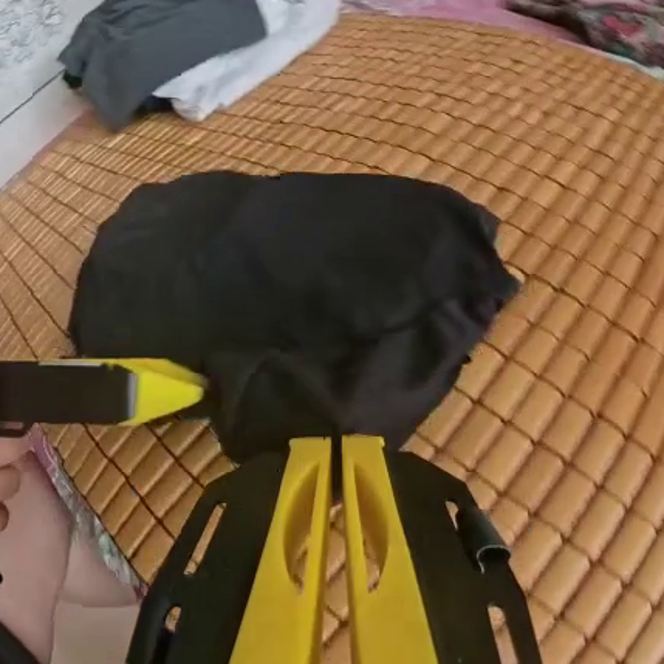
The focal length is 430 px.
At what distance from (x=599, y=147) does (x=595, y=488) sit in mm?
325

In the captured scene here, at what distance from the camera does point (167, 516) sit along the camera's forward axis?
0.25 m

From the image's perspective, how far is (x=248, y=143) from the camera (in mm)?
487

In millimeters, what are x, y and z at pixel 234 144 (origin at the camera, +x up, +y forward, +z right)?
(224, 494, -112)

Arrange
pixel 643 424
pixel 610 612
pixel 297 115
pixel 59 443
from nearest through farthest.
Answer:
pixel 610 612 < pixel 643 424 < pixel 59 443 < pixel 297 115

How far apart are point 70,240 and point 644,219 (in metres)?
0.59

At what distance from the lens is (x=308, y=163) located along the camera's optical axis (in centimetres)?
43.1

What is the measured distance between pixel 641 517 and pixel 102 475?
1.160ft

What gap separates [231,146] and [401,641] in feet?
1.74

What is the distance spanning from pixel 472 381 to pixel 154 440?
219 mm

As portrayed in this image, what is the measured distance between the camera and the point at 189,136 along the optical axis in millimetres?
542

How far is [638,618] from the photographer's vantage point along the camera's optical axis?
0.524 feet

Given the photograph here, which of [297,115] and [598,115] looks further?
[297,115]

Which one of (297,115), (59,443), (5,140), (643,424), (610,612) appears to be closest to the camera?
(610,612)

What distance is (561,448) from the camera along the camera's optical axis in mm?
223

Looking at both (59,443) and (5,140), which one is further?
(5,140)

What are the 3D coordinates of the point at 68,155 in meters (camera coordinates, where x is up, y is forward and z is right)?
(0.328, 0.663, -0.445)

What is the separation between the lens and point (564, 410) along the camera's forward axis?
0.23 meters

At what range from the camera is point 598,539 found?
7.48 inches

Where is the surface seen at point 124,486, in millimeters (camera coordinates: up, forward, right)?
(-102, 269, -147)

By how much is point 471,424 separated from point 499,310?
84 millimetres

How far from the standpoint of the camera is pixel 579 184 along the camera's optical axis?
13.24 inches

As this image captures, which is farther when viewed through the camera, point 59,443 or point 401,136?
point 401,136
